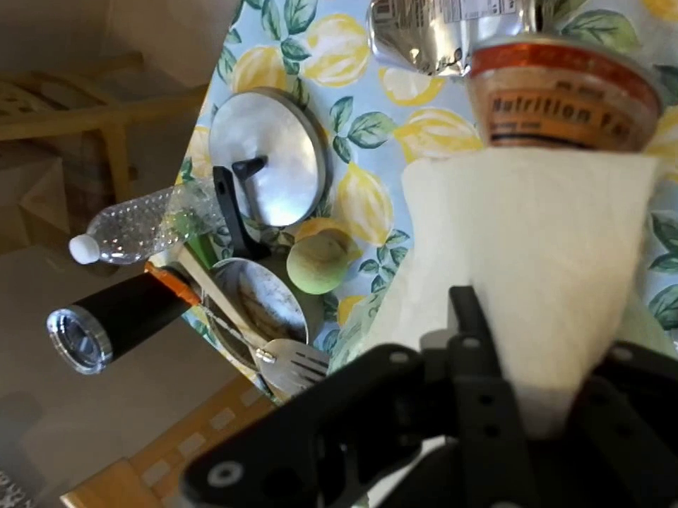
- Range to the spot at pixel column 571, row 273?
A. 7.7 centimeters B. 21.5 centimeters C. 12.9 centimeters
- C. 12.9 centimeters
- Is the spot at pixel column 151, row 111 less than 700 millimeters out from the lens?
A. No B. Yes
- A. No
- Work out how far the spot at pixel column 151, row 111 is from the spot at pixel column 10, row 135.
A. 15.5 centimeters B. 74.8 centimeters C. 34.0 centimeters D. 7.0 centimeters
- C. 34.0 centimeters
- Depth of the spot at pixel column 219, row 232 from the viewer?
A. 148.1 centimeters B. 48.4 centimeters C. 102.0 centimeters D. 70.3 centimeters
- D. 70.3 centimeters
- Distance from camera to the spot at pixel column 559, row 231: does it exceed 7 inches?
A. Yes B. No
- B. No
